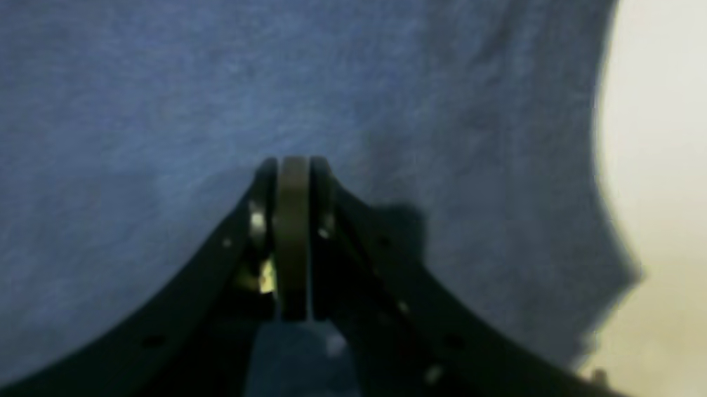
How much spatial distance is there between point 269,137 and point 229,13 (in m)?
0.044

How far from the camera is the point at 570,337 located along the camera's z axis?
0.428 ft

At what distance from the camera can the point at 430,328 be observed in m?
0.061

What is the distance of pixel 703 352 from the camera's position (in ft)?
0.417

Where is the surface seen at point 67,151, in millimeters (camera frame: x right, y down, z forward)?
(-108, -18, 137)

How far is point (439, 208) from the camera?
130mm

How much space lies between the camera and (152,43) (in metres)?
0.131

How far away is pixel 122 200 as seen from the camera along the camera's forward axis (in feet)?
0.449

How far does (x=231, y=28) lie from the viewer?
13.0 centimetres

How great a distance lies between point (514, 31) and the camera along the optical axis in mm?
125

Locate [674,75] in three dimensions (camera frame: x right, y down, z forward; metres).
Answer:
(0.095, -0.037, 0.121)

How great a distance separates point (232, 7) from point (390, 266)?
107mm

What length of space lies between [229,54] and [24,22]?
0.080 m

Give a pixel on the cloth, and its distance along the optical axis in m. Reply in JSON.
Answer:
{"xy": [52, 92], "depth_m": 0.135}

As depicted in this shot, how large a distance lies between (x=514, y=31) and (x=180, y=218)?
0.129 metres
